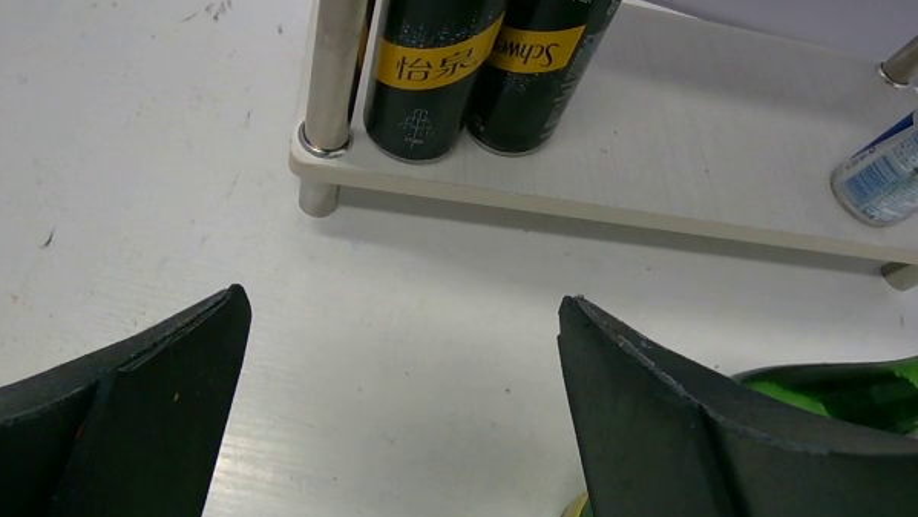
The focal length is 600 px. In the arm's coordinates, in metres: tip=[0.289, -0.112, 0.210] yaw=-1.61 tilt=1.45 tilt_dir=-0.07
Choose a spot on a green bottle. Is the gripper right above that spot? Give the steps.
Green bottle: pixel (875, 396)
Where the gripper would land: (315, 463)
Error right in the image ≈ 0.201 m
Error up in the image ≈ 0.010 m
Image right, in the arm's axes = (cos(yaw), sin(yaw)) = (cos(-1.61), sin(-1.61)) = (-0.039, -0.999)
Image up, in the arm's axes = (-sin(yaw), cos(yaw)) = (0.999, -0.039)
Move = error right × image right + error up × image up = 0.201 × (-0.039, -0.999) + 0.010 × (0.999, -0.039) = (0.002, -0.201) m
New position = tip + move = (0.289, -0.112) + (0.002, -0.201) = (0.291, -0.313) m
Length of the move = √(0.002² + (-0.201)²) = 0.201 m
Lined up (within 0.02 m)? 0.201 ≥ 0.02, so no
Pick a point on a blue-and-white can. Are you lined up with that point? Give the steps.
Blue-and-white can: pixel (875, 184)
Where the gripper would land: (315, 463)
Error right in the image ≈ 0.326 m
Error up in the image ≈ 0.171 m
Image right, in the arm's axes = (cos(yaw), sin(yaw)) = (cos(-1.61), sin(-1.61)) = (-0.039, -0.999)
Image up, in the arm's axes = (-sin(yaw), cos(yaw)) = (0.999, -0.039)
Move = error right × image right + error up × image up = 0.326 × (-0.039, -0.999) + 0.171 × (0.999, -0.039) = (0.158, -0.332) m
New position = tip + move = (0.289, -0.112) + (0.158, -0.332) = (0.447, -0.444) m
Length of the move = √(0.158² + (-0.332)²) = 0.368 m
Lined up (within 0.02 m)? 0.368 ≥ 0.02, so no
